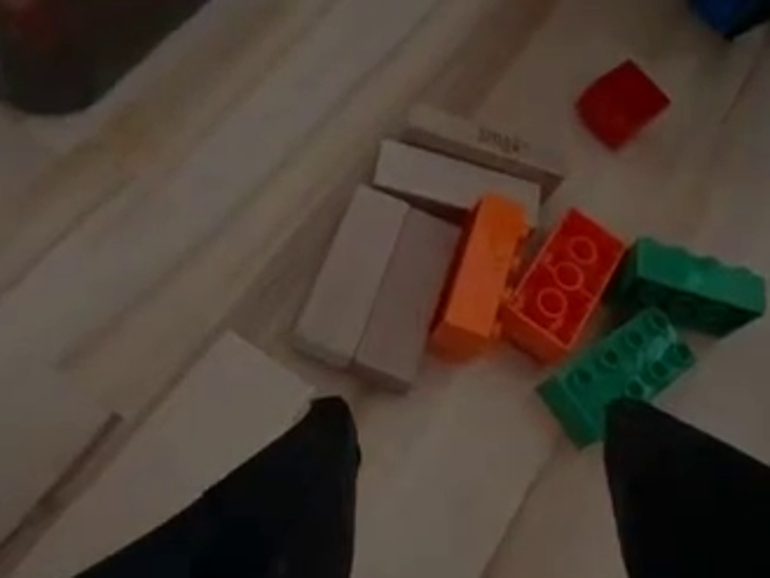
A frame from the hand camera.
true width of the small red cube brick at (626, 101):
1.5 inches
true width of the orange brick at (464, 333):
0.9 inches
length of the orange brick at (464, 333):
2.8 inches
